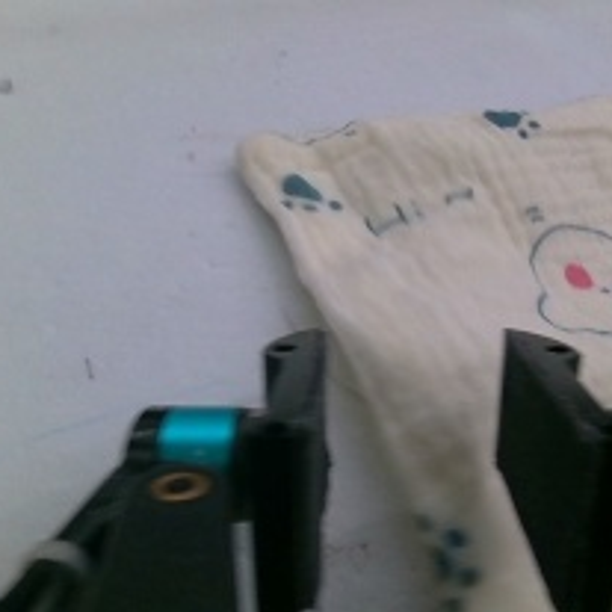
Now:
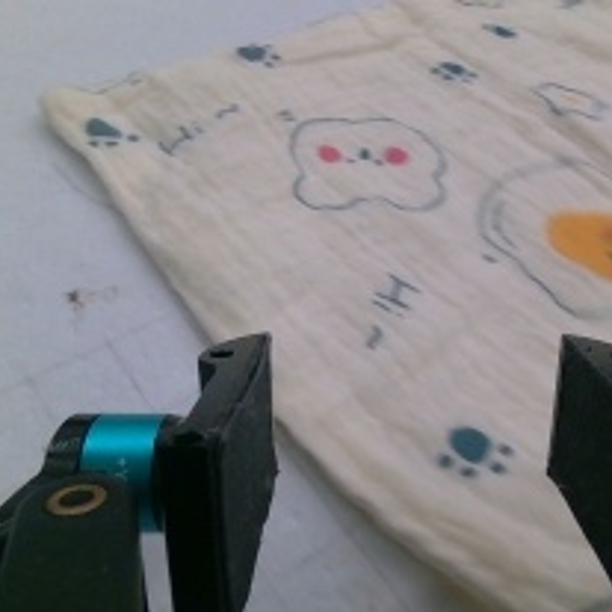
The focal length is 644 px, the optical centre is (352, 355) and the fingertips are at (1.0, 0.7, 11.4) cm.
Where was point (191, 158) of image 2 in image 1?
[405, 244]
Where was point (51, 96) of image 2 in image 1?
[251, 143]
